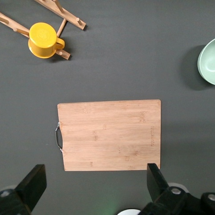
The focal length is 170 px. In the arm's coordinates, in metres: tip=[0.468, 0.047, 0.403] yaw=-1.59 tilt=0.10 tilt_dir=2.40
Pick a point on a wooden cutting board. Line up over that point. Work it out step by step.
Wooden cutting board: pixel (109, 135)
Spot straight below the gripper: (113, 108)
Gap right in the picture: about -0.014 m
Gap up in the picture: about -0.088 m
Picture right, in the arm's axes = (cos(yaw), sin(yaw)) = (cos(-1.59), sin(-1.59)) = (-0.019, -1.000)
Picture up, in the arm's axes = (-sin(yaw), cos(yaw)) = (1.000, -0.019)
Move = gap right * picture right + gap up * picture up = -0.014 * (-0.019, -1.000) + (-0.088) * (1.000, -0.019) = (-0.088, 0.016) m
New position = tip + move = (0.468, 0.047) + (-0.088, 0.016) = (0.380, 0.063) m
Length of the move = sqrt((-0.088)^2 + 0.016^2) = 0.089 m
Lined up before the move (within 0.02 m)? 0.089 >= 0.02, so no
